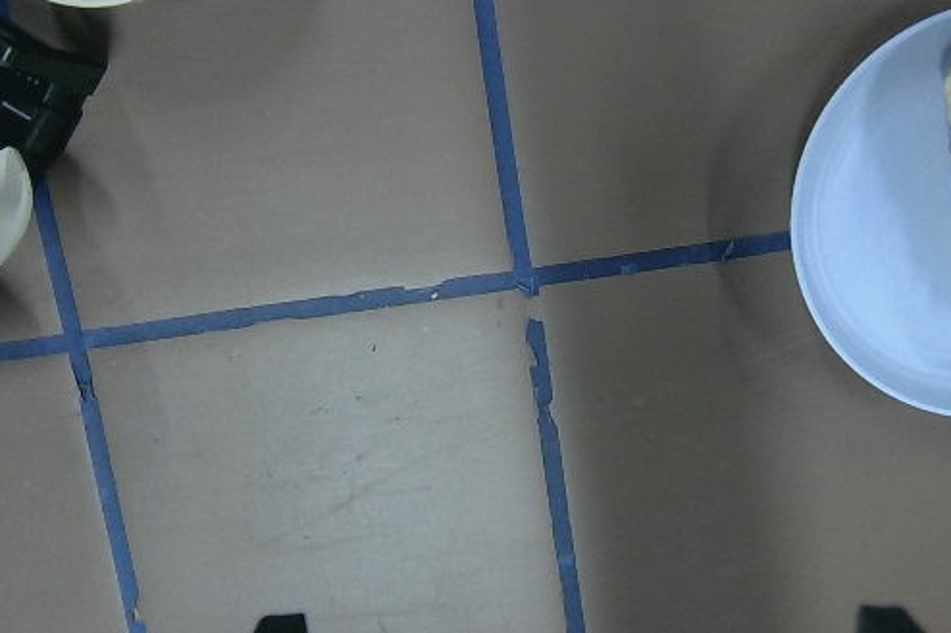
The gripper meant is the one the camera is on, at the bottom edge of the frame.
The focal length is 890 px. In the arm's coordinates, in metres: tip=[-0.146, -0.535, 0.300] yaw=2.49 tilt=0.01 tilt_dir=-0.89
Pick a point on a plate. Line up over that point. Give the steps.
Plate: pixel (878, 226)
Going straight down, the gripper lands at: (542, 356)
Error right in the image ~ 0.170 m
Error up in the image ~ 0.064 m
Image right, in the arm's axes = (cos(yaw), sin(yaw)) = (cos(2.49), sin(2.49)) = (-0.795, 0.606)
Image up, in the arm's axes = (-sin(yaw), cos(yaw)) = (-0.606, -0.795)
Move = error right * image right + error up * image up = 0.170 * (-0.795, 0.606) + 0.064 * (-0.606, -0.795) = (-0.174, 0.052) m
Goal = tip + move = (-0.146, -0.535) + (-0.174, 0.052) = (-0.320, -0.483) m
Distance to move = sqrt((-0.174)**2 + 0.052**2) = 0.182 m
Lined up to begin with (within 0.02 m)? 0.182 >= 0.02, so no
